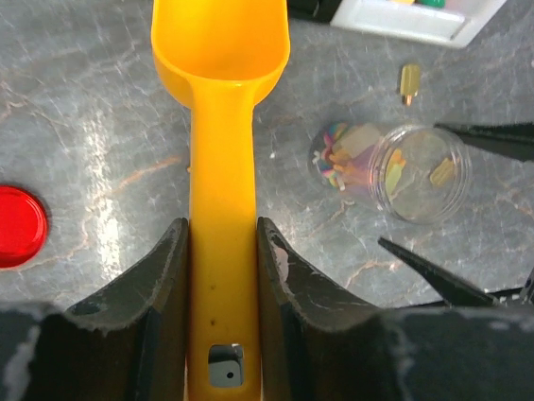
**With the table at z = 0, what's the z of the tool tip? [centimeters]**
About 19.7 centimetres

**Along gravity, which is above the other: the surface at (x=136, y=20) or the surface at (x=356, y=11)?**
The surface at (x=356, y=11)

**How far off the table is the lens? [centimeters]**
About 34.0 centimetres

